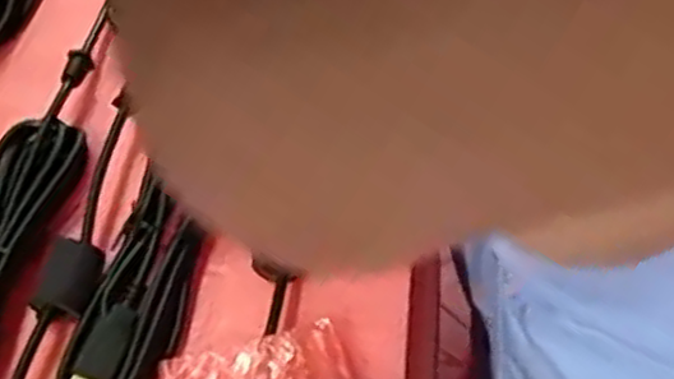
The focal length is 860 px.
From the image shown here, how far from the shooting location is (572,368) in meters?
0.377

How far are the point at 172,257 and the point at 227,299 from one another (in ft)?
0.092

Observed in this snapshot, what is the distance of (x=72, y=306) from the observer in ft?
1.114

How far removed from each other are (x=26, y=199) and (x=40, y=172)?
17mm

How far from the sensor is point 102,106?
0.414 m

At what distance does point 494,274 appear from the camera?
1.290 ft

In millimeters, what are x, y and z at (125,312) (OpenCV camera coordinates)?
(-81, 47, 328)

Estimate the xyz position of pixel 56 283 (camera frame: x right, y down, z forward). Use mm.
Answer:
(-112, 38, 343)

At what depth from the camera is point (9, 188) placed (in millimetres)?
363

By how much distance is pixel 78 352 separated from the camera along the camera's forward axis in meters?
0.322

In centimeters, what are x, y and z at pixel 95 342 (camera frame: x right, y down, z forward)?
(-9.1, 5.8, 32.0)

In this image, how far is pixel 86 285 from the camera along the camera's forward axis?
34.4cm

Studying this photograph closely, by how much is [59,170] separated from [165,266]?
2.78 inches

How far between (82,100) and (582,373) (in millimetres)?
264

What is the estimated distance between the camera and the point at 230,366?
0.311m

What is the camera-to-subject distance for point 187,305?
339mm
